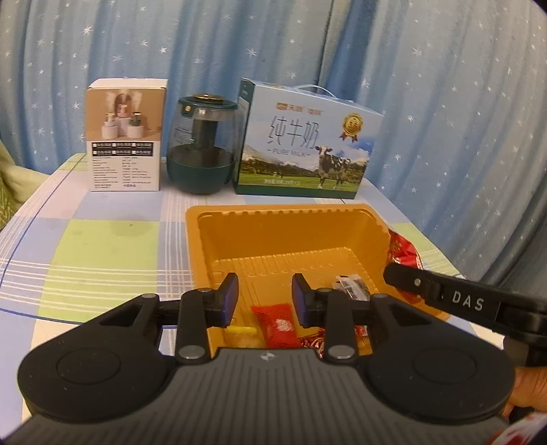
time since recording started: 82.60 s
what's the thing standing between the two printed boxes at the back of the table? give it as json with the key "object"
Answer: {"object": "clear jar with a dark lid and base"}
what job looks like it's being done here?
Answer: moving small wrapped items
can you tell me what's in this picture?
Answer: a black gripper reaches over a patterned tablecloth toward an open container with small wrapped items in it, with a jar and two printed boxes behind it and a curtain in the background.
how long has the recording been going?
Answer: 82.60 s
Distance of the point at x=170, y=85 relative to the orange plastic tray seen at x=274, y=240?
Answer: 570 millimetres.
